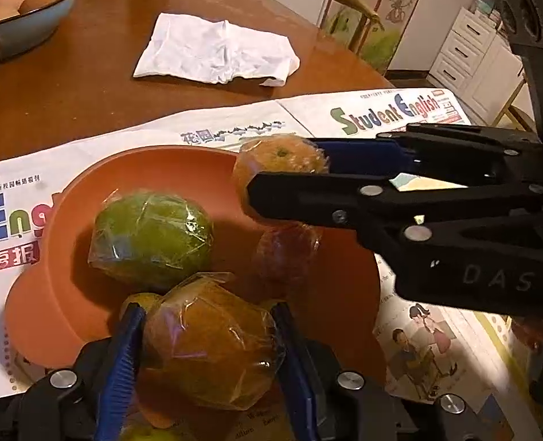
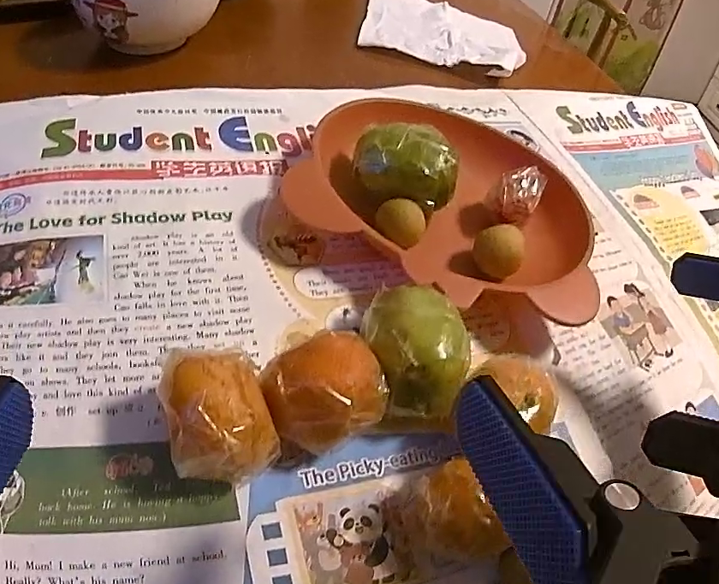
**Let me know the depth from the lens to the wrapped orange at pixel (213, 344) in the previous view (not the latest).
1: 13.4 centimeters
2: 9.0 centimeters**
2

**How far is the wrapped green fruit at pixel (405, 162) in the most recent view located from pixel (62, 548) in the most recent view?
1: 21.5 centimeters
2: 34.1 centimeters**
1

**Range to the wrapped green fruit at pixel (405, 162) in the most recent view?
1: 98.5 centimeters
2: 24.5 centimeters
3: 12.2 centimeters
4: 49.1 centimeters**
2

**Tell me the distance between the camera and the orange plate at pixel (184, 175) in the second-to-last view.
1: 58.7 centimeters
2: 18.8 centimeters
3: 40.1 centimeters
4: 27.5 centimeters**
2

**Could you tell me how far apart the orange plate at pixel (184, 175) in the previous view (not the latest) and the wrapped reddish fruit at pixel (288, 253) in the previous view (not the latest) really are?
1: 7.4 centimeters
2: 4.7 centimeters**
1

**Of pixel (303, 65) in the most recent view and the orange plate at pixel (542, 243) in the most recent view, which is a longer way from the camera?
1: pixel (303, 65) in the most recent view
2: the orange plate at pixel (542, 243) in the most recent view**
1

